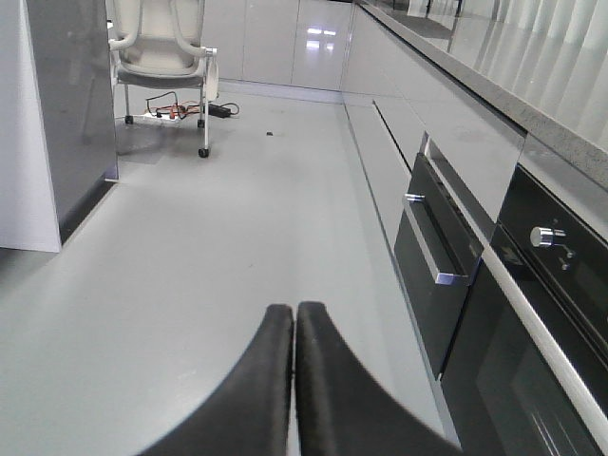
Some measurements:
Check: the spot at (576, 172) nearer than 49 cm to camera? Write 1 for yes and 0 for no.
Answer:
0
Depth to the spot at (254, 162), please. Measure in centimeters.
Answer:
259.1 cm
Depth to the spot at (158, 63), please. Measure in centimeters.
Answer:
239.6 cm
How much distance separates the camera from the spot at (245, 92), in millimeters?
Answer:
3936 mm
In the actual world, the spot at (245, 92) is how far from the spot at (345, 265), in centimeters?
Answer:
253.4 cm
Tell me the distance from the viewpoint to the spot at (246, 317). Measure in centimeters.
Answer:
146.8 cm
